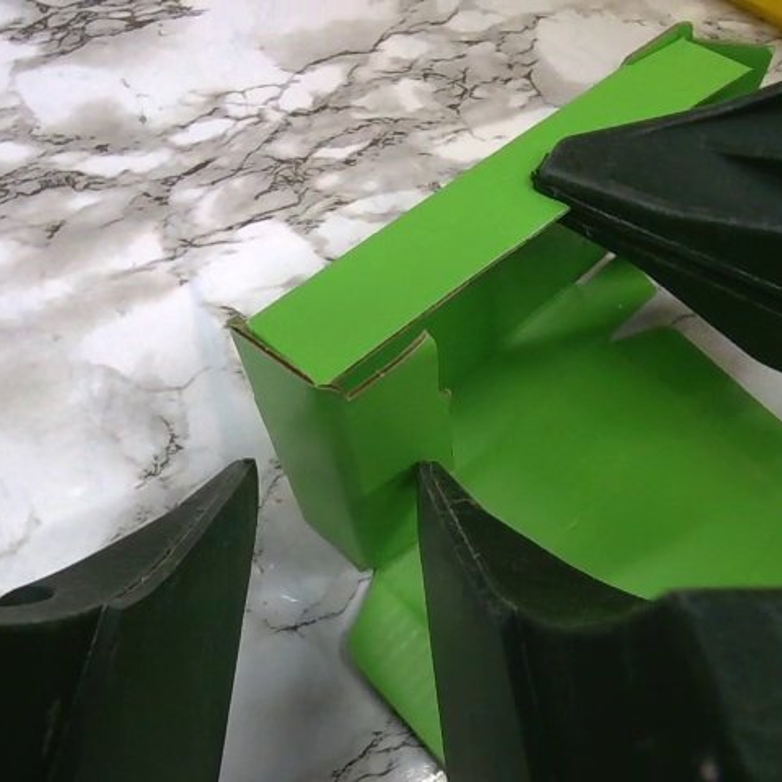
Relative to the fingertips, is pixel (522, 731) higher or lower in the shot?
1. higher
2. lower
2
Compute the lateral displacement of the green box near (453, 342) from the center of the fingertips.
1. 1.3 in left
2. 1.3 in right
2
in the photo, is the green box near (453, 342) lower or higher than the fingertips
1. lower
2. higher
2
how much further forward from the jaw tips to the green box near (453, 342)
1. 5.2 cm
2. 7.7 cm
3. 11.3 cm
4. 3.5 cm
1
